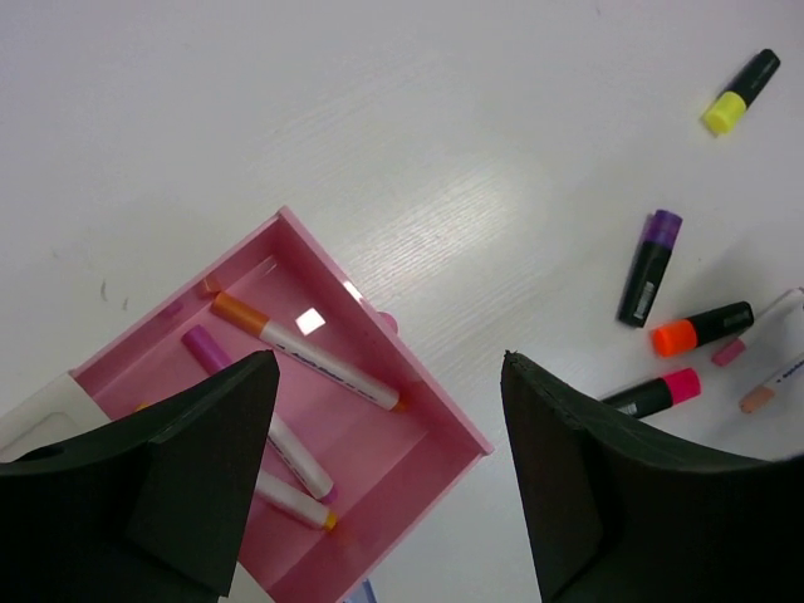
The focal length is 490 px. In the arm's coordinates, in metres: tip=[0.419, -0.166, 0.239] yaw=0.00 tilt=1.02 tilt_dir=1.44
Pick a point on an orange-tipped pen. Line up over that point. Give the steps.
Orange-tipped pen: pixel (308, 356)
Going straight down, the gripper lands at: (345, 365)
Gap right in the picture ~ -0.021 m
Gap up in the picture ~ 0.005 m
Picture right, in the arm's axes = (cos(yaw), sin(yaw)) = (cos(0.00), sin(0.00)) = (1.000, 0.000)
Picture up, in the arm's axes = (-sin(yaw), cos(yaw)) = (0.000, 1.000)
Move = gap right * picture right + gap up * picture up = -0.021 * (1.000, 0.000) + 0.005 * (0.000, 1.000) = (-0.021, 0.005) m
Goal = tip + move = (0.419, -0.166) + (-0.021, 0.005) = (0.398, -0.161) m
Length of the move = sqrt((-0.021)**2 + 0.005**2) = 0.022 m
Lined up already (within 0.02 m)? 0.022 >= 0.02, so no
